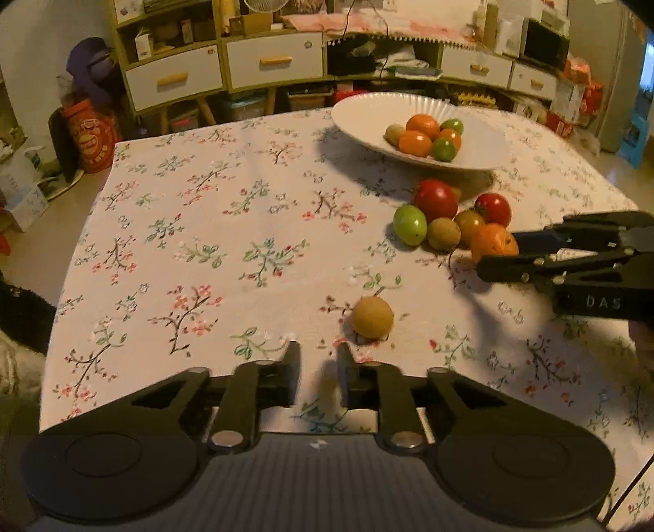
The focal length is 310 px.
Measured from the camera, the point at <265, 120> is 0.38 m away.
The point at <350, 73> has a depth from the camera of 1.00 m.
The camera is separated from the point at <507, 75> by 1.06 m.
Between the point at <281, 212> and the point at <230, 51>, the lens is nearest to the point at <281, 212>.
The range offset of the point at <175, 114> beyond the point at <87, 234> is 0.74 m.
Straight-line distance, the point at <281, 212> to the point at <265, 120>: 0.21 m.
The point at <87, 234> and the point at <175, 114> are 1.02 m apart.
